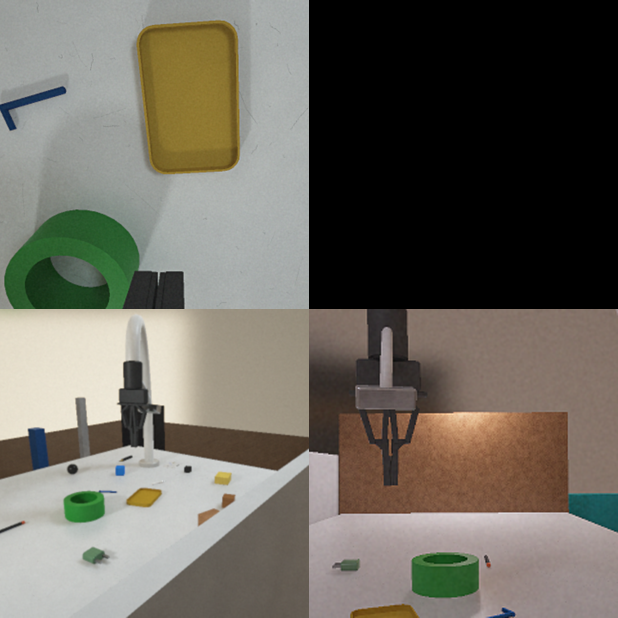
**Question:** how far away is the tray located at column 191, row 95 from the camera in this shot
Roughly is fine.
**Answer:** Its depth is about 26 cm.

**Question:** How far is the tray located at column 191, row 95 away from the hex key located at column 27, row 101? Roughly is fine.
**Answer:** I get 14 cm.

**Question:** Quick one: depth of the point at column 166, row 191? Roughly is fine.
**Answer:** Somewhere near 29 cm.

**Question:** Check whether the distance from the camera to the hex key located at column 27, row 101 is below 20 cm.
**Answer:** No.

**Question:** Please verify whether the lens is less than 14 cm from the point at column 163, row 88.
**Answer:** No.

**Question:** I'd like the distance from the camera to the point at column 168, row 177. Roughly is fine.
**Answer:** Roughly 29 cm.

**Question:** From where this photo was taken, how far away is the point at column 306, row 228? Roughly is fine.
**Answer:** Estimated at 28 cm.

